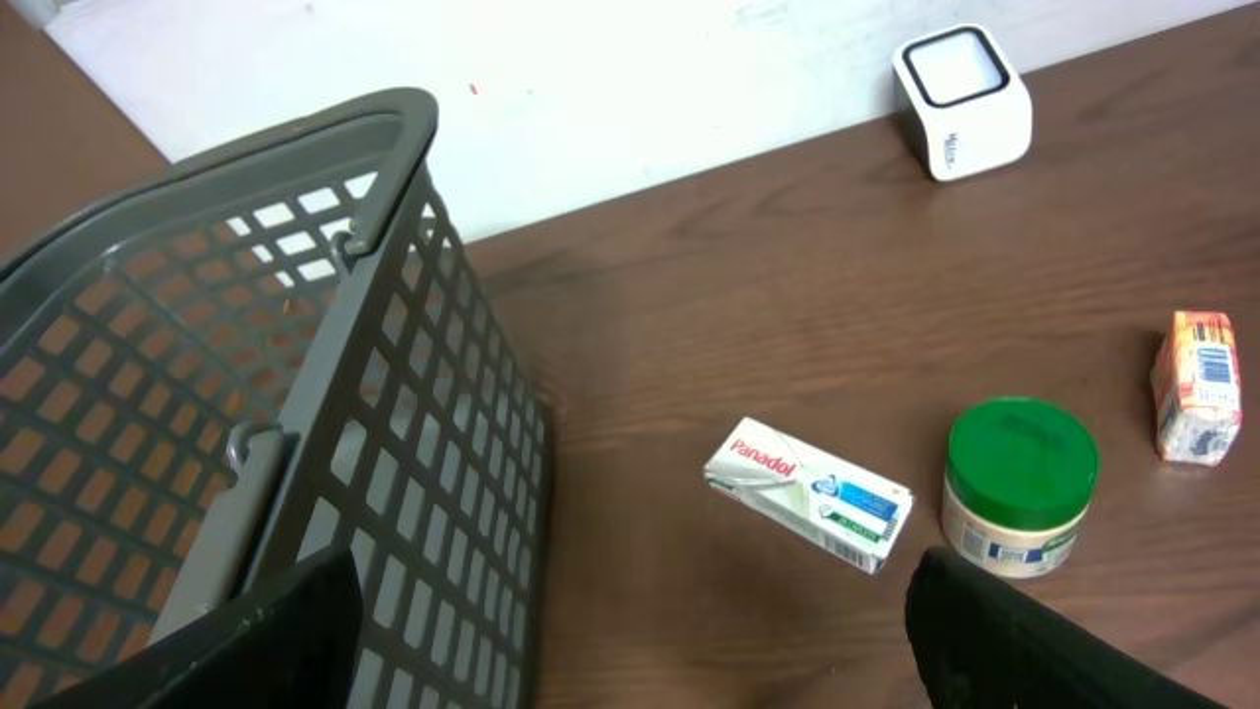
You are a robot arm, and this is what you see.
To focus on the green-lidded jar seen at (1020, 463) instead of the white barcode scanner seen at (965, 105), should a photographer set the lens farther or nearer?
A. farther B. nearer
B

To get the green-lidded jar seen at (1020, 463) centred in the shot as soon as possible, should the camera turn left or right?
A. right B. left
A

